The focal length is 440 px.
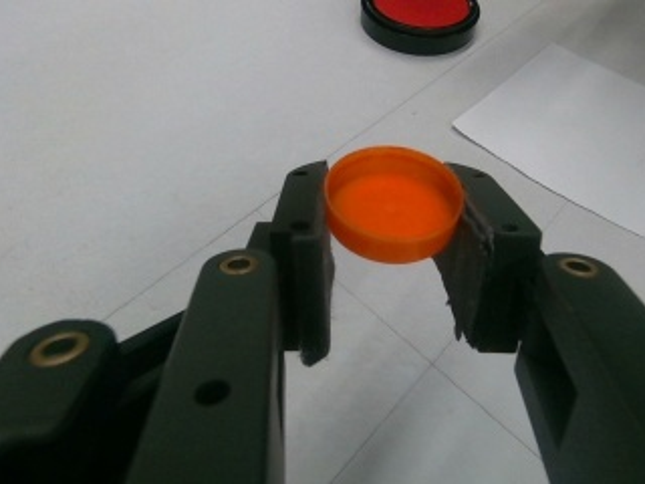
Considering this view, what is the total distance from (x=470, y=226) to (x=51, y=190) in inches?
6.98

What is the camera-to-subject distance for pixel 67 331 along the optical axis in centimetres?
6.4

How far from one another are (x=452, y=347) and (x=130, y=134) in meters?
0.17

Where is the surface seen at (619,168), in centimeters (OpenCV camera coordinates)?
(14.0, -3.5, 19.4)

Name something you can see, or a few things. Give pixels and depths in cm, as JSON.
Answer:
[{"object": "white paper sheet", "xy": [633, 160], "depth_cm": 19.7}]

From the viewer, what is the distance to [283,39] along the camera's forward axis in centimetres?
24.9

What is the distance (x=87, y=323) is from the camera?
2.57 inches

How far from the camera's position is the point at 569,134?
0.677ft

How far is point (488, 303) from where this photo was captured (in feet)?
0.26

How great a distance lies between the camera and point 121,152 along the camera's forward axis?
0.661 feet

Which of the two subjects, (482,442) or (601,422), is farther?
(482,442)

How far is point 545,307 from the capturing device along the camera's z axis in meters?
0.07

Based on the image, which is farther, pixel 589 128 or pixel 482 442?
pixel 589 128

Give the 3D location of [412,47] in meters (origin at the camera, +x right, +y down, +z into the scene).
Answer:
(0.050, -0.107, 0.238)

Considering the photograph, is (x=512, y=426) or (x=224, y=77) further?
(x=224, y=77)

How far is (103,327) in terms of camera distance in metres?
0.06

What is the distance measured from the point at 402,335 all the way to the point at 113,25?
0.777ft

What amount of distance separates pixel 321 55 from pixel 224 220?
0.12m
